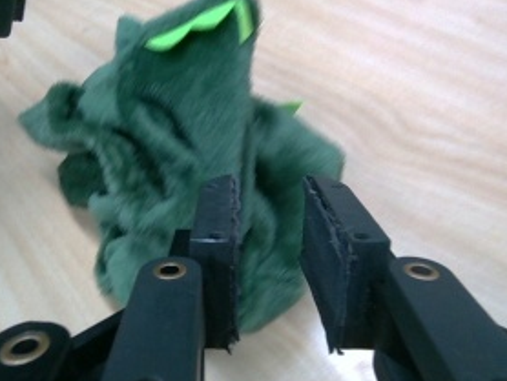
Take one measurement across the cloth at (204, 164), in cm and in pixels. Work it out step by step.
Actual span ≈ 10.5 cm
Edge pixels: (99, 223), (294, 115)
Span in pixels = sqrt((294 - 99)^2 + (223 - 115)^2) = 223 px
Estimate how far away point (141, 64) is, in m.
0.15
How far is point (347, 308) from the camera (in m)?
0.08
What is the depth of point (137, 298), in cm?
6.3
